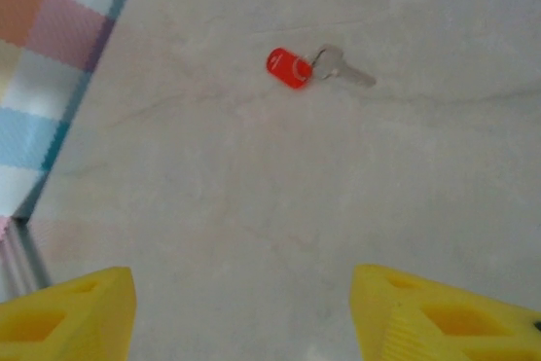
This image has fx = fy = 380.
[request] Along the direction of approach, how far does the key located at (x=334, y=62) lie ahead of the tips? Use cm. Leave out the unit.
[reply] 19.9
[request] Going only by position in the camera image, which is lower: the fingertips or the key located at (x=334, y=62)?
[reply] the fingertips
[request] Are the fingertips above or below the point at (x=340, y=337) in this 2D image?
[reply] above
